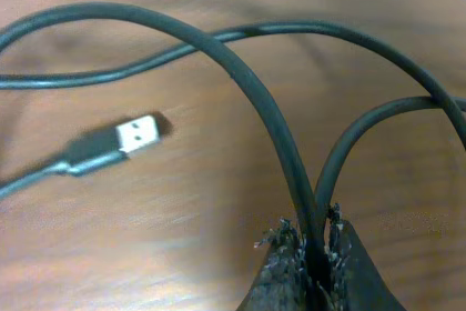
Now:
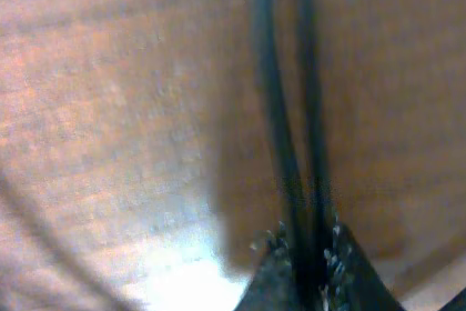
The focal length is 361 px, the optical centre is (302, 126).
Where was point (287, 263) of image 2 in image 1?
on the gripper
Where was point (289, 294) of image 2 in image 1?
on the gripper
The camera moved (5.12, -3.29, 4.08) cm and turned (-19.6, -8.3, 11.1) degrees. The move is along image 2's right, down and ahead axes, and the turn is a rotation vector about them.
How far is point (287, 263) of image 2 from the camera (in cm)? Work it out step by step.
Same point in image 1: it moves with the camera, so can't triangulate
Depth ≈ 7.7 cm
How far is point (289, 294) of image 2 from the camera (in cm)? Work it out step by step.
Same point in image 1: it moves with the camera, so can't triangulate
Depth ≈ 6.7 cm
